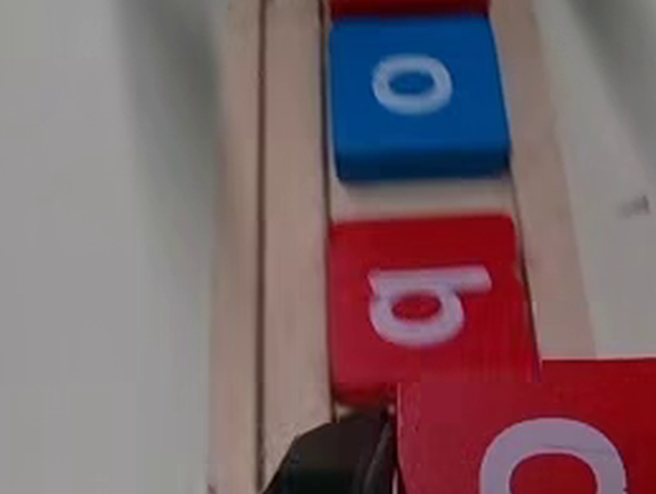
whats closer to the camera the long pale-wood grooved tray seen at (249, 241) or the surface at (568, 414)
the surface at (568, 414)
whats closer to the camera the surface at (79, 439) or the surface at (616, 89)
the surface at (79, 439)
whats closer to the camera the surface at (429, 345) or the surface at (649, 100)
the surface at (429, 345)
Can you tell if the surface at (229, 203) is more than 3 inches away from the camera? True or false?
true
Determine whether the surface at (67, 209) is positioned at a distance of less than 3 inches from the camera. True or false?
false
